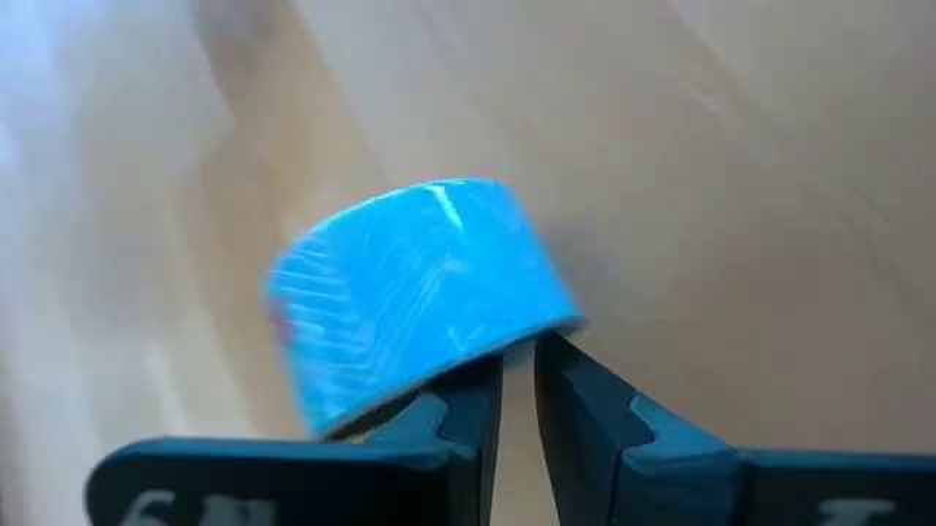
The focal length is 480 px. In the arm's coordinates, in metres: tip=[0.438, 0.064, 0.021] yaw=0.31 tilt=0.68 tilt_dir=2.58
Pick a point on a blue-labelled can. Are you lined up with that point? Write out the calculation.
Blue-labelled can: pixel (417, 292)
Where the gripper would land if lowered straight down: (515, 350)
Gap right in the picture ≈ -0.006 m
Gap up in the picture ≈ 0.010 m
Picture right, in the arm's axes = (cos(yaw), sin(yaw)) = (cos(0.31), sin(0.31)) = (0.952, 0.305)
Picture up, in the arm's axes = (-sin(yaw), cos(yaw)) = (-0.305, 0.952)
Move = gap right × picture right + gap up × picture up = -0.006 × (0.952, 0.305) + 0.010 × (-0.305, 0.952) = (-0.009, 0.008) m
New position = tip + move = (0.438, 0.064) + (-0.009, 0.008) = (0.429, 0.072) m
Length of the move = √((-0.009)² + 0.008²) = 0.012 m
Lined up (within 0.02 m)? 0.012 < 0.02, so yes
